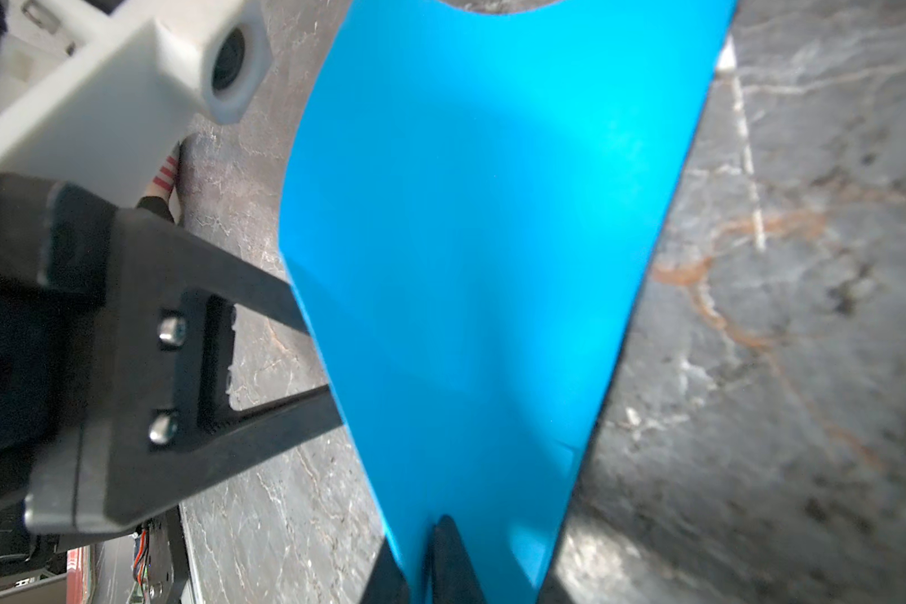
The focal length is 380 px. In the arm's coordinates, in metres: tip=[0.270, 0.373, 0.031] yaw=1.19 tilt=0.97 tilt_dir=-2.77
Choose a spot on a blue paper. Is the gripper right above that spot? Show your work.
Blue paper: pixel (552, 146)
Going straight down, the gripper lands at: (464, 513)
Gap right in the picture ≈ 0.038 m
Gap up in the picture ≈ 0.085 m
Picture right, in the arm's axes = (cos(yaw), sin(yaw)) = (cos(1.19), sin(1.19)) = (0.372, 0.928)
Picture up, in the arm's axes = (-sin(yaw), cos(yaw)) = (-0.928, 0.372)
Move = gap right * picture right + gap up * picture up = 0.038 * (0.372, 0.928) + 0.085 * (-0.928, 0.372) = (-0.065, 0.067) m
Target = tip + move = (0.270, 0.373) + (-0.065, 0.067) = (0.205, 0.440) m
Distance to move = sqrt((-0.065)^2 + 0.067^2) = 0.093 m
Lined up (within 0.02 m)? 0.093 >= 0.02, so no
